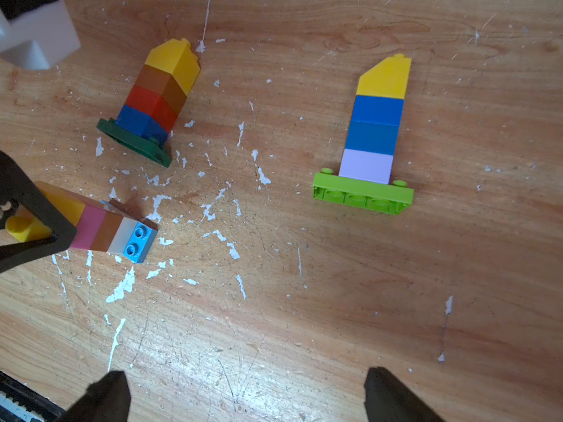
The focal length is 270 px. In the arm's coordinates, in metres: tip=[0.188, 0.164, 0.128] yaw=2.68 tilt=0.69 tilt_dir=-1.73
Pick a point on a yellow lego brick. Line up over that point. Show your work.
Yellow lego brick: at (382, 81)
Where the gripper would land: (283, 330)
Offset right in the picture ≈ 0.076 m
Offset up in the picture ≈ 0.166 m
Picture right, in the arm's axes = (cos(yaw), sin(yaw)) = (cos(2.68), sin(2.68)) = (-0.895, 0.445)
Picture up, in the arm's axes = (-sin(yaw), cos(yaw)) = (-0.445, -0.895)
Move = offset right × picture right + offset up × picture up = 0.076 × (-0.895, 0.445) + 0.166 × (-0.445, -0.895) = (-0.142, -0.115) m
New position = tip + move = (0.188, 0.164) + (-0.142, -0.115) = (0.046, 0.049) m
Distance to move = √((-0.142)² + (-0.115)²) = 0.183 m
Already lined up (within 0.02 m)? 0.183 ≥ 0.02, so no
